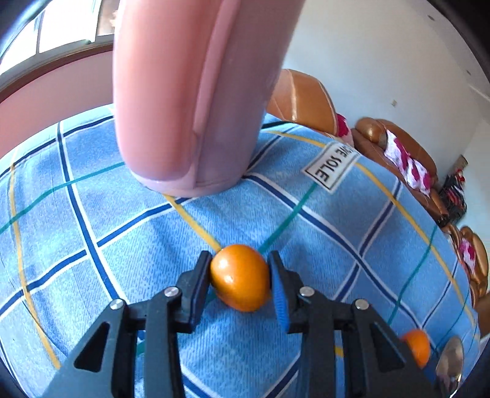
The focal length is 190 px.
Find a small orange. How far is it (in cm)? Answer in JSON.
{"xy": [240, 281], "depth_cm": 9.4}
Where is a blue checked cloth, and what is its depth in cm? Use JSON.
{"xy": [97, 238], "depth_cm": 9.4}
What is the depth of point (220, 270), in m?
0.098
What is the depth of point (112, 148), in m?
0.149
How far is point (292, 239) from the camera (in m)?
0.129
